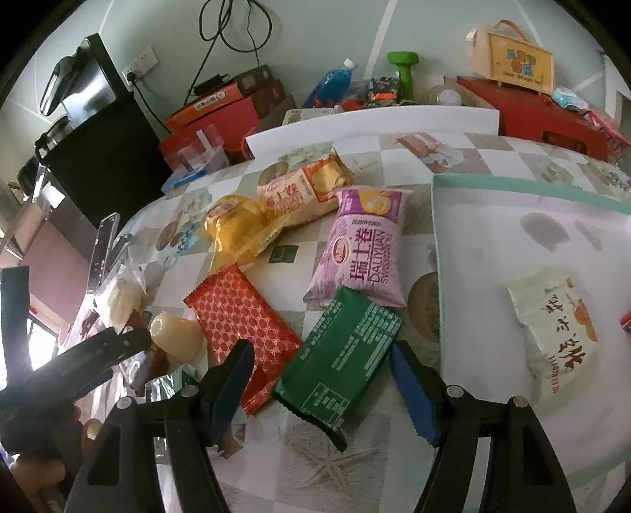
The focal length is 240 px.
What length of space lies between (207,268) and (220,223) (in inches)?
2.75

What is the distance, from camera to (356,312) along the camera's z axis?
12.4cm

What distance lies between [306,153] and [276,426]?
11.88 inches

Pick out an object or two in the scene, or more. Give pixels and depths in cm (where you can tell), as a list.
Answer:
- dark green packet (343, 355): 11.4 cm
- white packet (552, 336)
- teal-edged white tray (513, 213): 15.8 cm
- red patterned packet (241, 320): 16.8 cm

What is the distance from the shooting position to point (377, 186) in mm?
223

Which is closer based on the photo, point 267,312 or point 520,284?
point 520,284

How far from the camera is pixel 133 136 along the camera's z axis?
0.401m

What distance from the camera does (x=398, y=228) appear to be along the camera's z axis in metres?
0.156

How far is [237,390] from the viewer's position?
0.091 meters

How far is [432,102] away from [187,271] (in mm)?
491

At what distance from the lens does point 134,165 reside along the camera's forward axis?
0.421 metres

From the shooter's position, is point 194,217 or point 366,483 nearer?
point 366,483

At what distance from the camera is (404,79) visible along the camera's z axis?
39.1 centimetres

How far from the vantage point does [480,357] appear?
0.372 ft

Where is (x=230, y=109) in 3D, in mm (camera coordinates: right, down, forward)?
(-186, -352, 391)

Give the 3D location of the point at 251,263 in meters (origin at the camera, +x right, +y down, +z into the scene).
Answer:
(-0.061, -0.014, 0.212)

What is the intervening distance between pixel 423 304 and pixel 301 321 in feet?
0.274

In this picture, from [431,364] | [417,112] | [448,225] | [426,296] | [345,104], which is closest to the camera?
[431,364]
